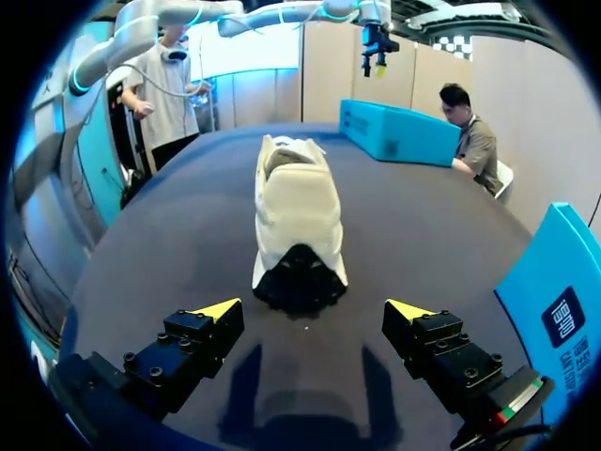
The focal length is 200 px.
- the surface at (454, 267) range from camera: 20.8 cm
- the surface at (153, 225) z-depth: 25.7 cm
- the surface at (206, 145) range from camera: 62.5 cm
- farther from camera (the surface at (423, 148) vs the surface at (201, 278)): the surface at (423, 148)
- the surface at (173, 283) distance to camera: 18.1 cm
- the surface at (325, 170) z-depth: 11.6 cm
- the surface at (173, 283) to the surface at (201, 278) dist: 3.9 cm
